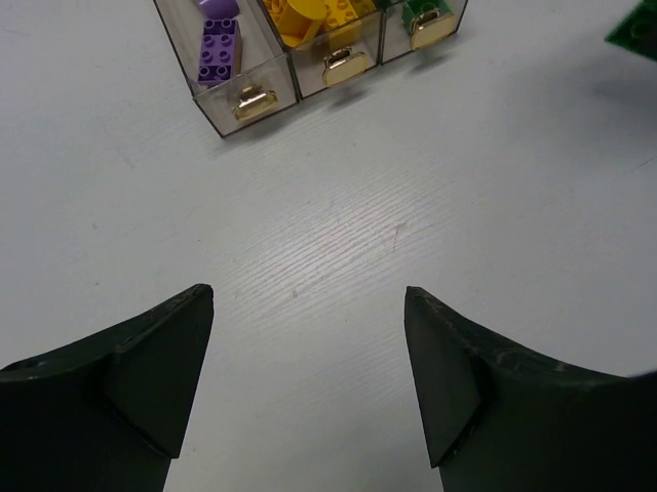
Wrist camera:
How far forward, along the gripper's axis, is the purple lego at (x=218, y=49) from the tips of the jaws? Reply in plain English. The remaining forward travel before the fingers are even with the purple lego at (x=218, y=49) is 11.2 inches.
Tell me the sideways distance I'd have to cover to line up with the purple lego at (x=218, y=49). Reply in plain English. The sideways correction needed to align the end effector with the purple lego at (x=218, y=49) is 3.5 inches to the left.
